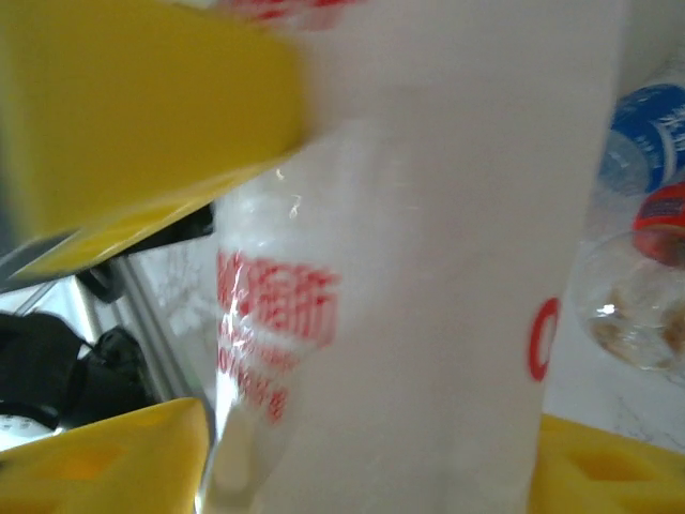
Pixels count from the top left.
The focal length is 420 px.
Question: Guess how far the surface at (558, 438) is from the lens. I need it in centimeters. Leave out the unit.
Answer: 7.2

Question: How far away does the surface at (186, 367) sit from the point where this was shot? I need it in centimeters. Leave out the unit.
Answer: 42.3

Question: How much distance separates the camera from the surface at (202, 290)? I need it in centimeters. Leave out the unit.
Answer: 46.8

